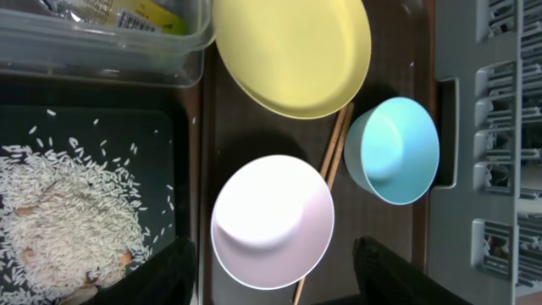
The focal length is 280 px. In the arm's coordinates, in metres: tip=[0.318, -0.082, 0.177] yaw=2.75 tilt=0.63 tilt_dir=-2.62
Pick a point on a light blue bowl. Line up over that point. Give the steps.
Light blue bowl: pixel (392, 152)
Where the gripper would land: (194, 193)
Offset right in the image ≈ 0.251 m
Offset up in the image ≈ 0.044 m
Image right, in the arm's axes = (cos(yaw), sin(yaw)) = (cos(2.75), sin(2.75)) = (-0.924, 0.382)
Image up, in the arm's axes = (-sin(yaw), cos(yaw)) = (-0.382, -0.924)
Move = offset right · image right + offset up · image up = 0.251 · (-0.924, 0.382) + 0.044 · (-0.382, -0.924) = (-0.249, 0.055) m
Target = tip + move = (0.318, -0.082) + (-0.249, 0.055) = (0.069, -0.027) m
Distance to move = √((-0.249)² + 0.055²) = 0.255 m
Already lined up (within 0.02 m)? 0.255 ≥ 0.02, so no
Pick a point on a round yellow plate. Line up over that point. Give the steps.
Round yellow plate: pixel (294, 42)
Where the gripper would land: (194, 193)
Offset right in the image ≈ 0.105 m
Offset up in the image ≈ 0.162 m
Image right, in the arm's axes = (cos(yaw), sin(yaw)) = (cos(2.75), sin(2.75)) = (-0.924, 0.382)
Image up, in the arm's axes = (-sin(yaw), cos(yaw)) = (-0.382, -0.924)
Move = offset right · image right + offset up · image up = 0.105 · (-0.924, 0.382) + 0.162 · (-0.382, -0.924) = (-0.159, -0.110) m
Target = tip + move = (0.318, -0.082) + (-0.159, -0.110) = (0.159, -0.192) m
Distance to move = √((-0.159)² + (-0.110)²) = 0.193 m
Already lined up (within 0.02 m)? 0.193 ≥ 0.02, so no
